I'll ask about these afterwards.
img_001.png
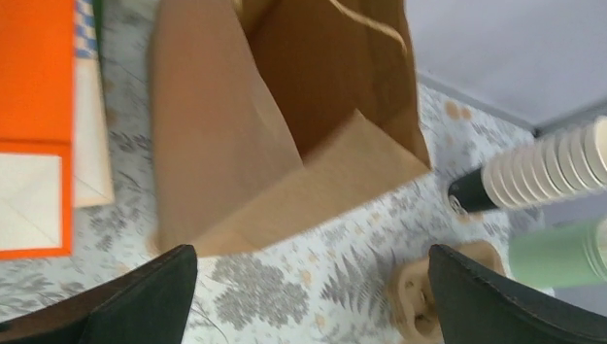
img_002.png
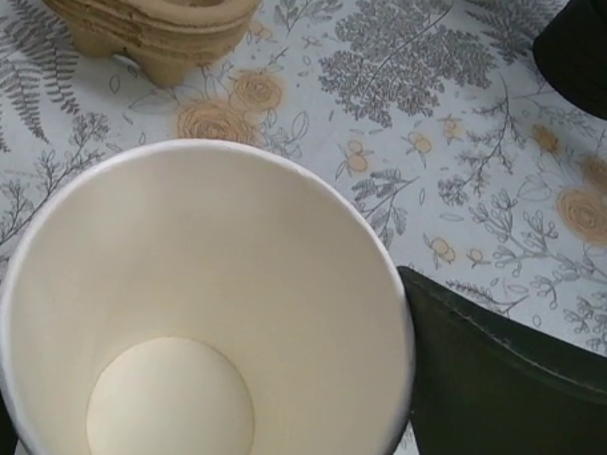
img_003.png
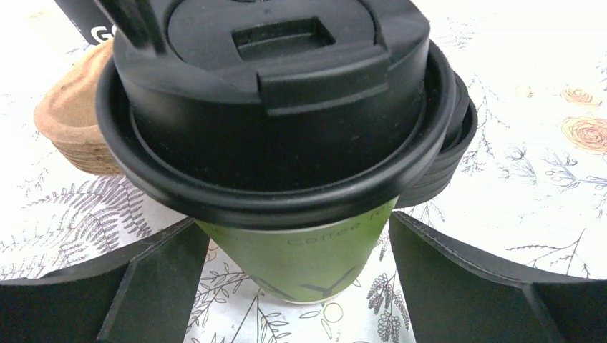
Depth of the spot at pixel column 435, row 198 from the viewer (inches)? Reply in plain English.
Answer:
The distance between the camera and the spot at pixel column 435, row 198 comes out to 7.1 inches.
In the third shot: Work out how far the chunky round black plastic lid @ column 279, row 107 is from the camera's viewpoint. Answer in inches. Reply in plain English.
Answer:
From the lens, the chunky round black plastic lid @ column 279, row 107 is about 2.1 inches away.
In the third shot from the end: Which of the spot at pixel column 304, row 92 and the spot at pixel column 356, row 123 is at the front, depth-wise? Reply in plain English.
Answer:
In the depth comparison of the spot at pixel column 304, row 92 and the spot at pixel column 356, row 123, the closer one is the spot at pixel column 356, row 123.
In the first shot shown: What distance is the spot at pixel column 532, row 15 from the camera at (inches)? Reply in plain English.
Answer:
Seen from the camera, the spot at pixel column 532, row 15 lies at a depth of 25.1 inches.
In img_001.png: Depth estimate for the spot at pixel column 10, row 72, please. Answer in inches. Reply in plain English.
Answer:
In camera coordinates, the spot at pixel column 10, row 72 has a depth of 15.7 inches.
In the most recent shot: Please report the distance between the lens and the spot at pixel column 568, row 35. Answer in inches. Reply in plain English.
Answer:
The spot at pixel column 568, row 35 is at a depth of 10.8 inches.
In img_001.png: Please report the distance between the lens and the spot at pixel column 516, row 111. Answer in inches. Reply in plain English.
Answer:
Measured from the camera, the spot at pixel column 516, row 111 is 35.3 inches away.
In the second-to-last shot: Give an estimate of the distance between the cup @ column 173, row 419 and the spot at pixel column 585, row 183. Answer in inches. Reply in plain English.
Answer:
The vector from the cup @ column 173, row 419 to the spot at pixel column 585, row 183 has a length of 12.1 inches.
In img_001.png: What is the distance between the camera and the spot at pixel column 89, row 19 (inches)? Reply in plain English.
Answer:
From the lens, the spot at pixel column 89, row 19 is about 17.6 inches away.
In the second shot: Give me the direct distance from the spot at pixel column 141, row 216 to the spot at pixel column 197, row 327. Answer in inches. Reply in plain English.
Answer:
As the crow flies, the spot at pixel column 141, row 216 to the spot at pixel column 197, row 327 is 1.6 inches.
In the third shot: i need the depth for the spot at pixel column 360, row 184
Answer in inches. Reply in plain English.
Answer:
The z-distance from the camera to the spot at pixel column 360, row 184 is 2.5 inches.
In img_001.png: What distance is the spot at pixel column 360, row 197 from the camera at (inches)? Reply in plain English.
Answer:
The spot at pixel column 360, row 197 is at a depth of 11.8 inches.
